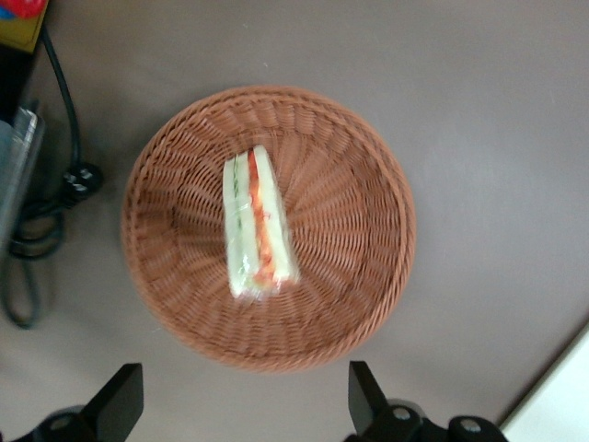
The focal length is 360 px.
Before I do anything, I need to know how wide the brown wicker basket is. It's about 11.3 inches across.
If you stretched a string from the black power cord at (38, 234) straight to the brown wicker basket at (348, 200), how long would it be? About 13.7 inches, straight-line.
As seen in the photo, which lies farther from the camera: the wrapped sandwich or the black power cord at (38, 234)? It would be the black power cord.
